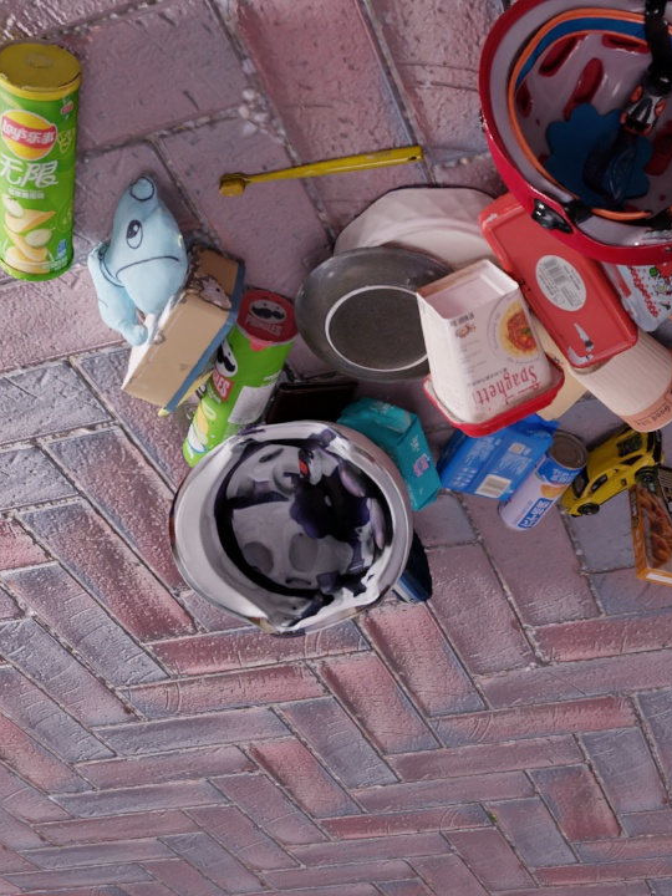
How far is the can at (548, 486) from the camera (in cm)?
132.4
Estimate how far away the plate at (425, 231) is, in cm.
110.5
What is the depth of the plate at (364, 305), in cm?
110.0
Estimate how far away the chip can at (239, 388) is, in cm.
121.1
